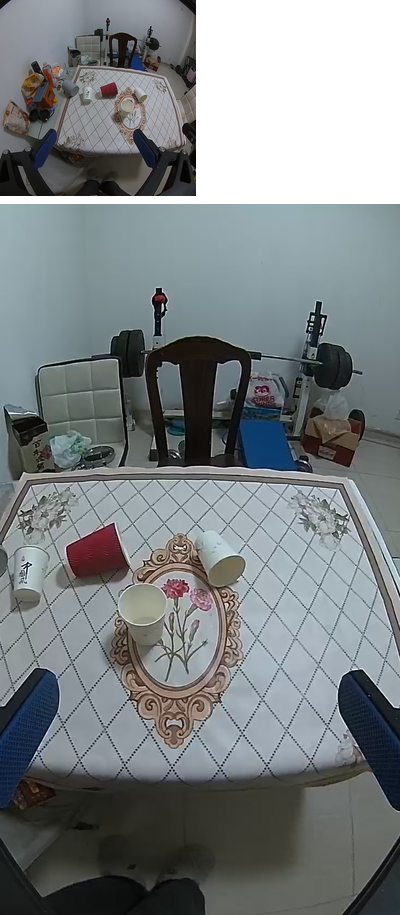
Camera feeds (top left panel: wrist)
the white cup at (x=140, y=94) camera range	22 in
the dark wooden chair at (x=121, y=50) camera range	48 in
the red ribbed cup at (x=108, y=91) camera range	23 in
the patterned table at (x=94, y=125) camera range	20 in
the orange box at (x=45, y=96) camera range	20 in
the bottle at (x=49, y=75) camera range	24 in
